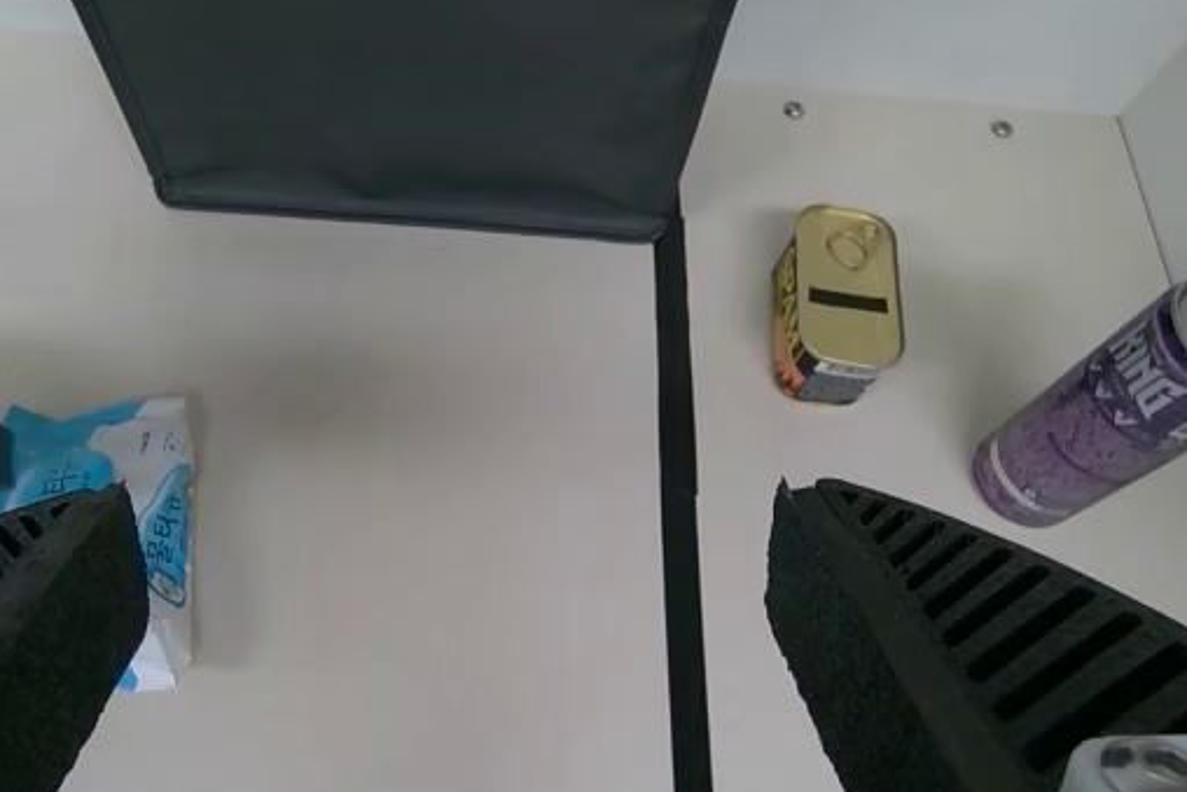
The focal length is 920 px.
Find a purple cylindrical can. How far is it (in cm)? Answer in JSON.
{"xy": [1183, 370], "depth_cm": 35.8}
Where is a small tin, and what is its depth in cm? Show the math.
Pixel: (835, 316)
Edge pixels: (837, 206), (837, 403)
Span in the image = 403 - 206 = 197 px
Real span: about 11.0 cm
Depth = focal length * real span / span in the image = 920 * 11.0 / 197 = 51.4 cm
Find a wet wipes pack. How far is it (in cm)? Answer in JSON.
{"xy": [134, 445], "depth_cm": 41.6}
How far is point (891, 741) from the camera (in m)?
0.080
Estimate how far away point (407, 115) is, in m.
0.467
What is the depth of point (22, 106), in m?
0.552
